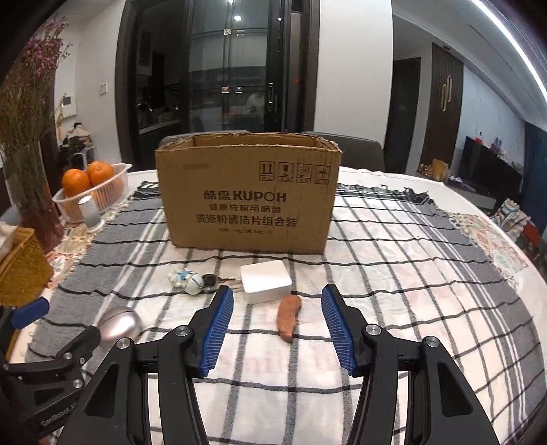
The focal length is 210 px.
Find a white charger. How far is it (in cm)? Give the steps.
Pixel: (266, 281)
Edge pixels: (242, 286), (289, 276)
Apparent size = sqrt((289 - 242)^2 + (286 - 276)^2) = 48 px
True size: about 5.5 cm
Depth = focal length * true size / apparent size = 210 * 5.5 / 48 = 24.1 cm
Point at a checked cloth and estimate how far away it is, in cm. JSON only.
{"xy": [396, 257], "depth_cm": 30.8}
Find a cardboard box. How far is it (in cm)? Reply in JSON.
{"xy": [251, 192], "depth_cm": 24.9}
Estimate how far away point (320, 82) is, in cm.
116.0
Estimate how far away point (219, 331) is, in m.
0.09
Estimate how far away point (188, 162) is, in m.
0.23
